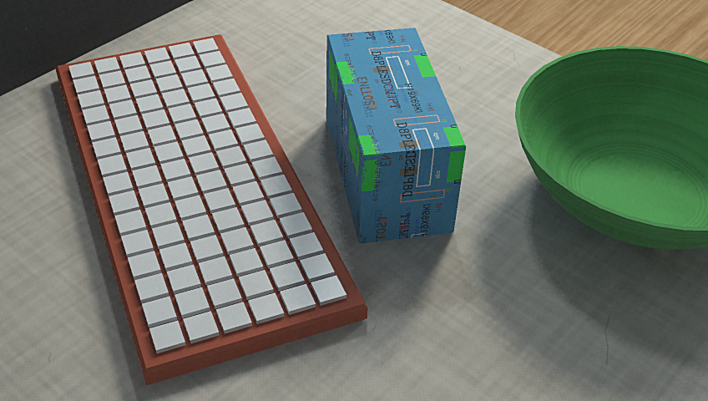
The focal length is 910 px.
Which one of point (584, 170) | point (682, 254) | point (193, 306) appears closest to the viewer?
point (193, 306)

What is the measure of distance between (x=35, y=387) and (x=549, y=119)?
0.372 metres

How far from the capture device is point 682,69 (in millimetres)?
639

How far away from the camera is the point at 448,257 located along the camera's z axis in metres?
0.571

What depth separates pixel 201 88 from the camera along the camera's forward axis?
0.664 meters

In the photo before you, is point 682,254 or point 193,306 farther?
point 682,254

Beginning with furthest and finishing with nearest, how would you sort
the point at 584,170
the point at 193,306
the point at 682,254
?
the point at 584,170, the point at 682,254, the point at 193,306

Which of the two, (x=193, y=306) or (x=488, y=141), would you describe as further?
(x=488, y=141)

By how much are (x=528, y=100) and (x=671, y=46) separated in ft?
4.544

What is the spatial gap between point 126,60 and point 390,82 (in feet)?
0.737

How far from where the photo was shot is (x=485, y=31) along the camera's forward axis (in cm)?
76.0

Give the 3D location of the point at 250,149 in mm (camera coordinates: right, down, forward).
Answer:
(-70, -35, 616)

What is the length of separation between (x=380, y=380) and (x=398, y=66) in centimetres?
20.8

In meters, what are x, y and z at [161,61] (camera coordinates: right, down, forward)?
(-0.146, -0.105, 0.689)

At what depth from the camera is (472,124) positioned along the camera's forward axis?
669 mm

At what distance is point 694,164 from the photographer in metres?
0.632

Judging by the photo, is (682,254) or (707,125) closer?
(682,254)

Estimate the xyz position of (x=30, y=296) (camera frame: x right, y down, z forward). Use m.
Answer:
(-0.192, 0.057, 0.539)

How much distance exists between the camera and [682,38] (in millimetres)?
1883

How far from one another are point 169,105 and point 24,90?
122 millimetres

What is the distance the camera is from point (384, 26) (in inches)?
29.99

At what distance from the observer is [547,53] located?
0.738 meters

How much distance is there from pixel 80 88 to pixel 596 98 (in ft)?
1.219
